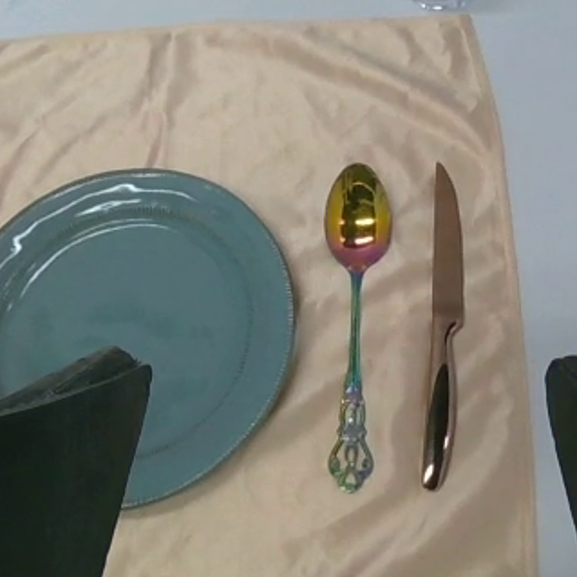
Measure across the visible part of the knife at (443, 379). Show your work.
True span ≈ 20.1 cm
Edge pixels: (438, 488), (452, 184)
Span in the image = √((452 - 438)² + (488 - 184)²) = 304 px
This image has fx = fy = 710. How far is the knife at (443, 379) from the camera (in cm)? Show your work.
Distance from the camera = focal length × true span / span in the image = 710 × 20.1 / 304 = 46.9 cm
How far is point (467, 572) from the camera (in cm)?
38.7
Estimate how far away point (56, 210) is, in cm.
47.6
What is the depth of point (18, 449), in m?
0.095
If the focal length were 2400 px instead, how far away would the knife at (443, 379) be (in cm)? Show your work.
Distance from the camera = focal length × true span / span in the image = 2400 × 20.1 / 304 = 158.7 cm
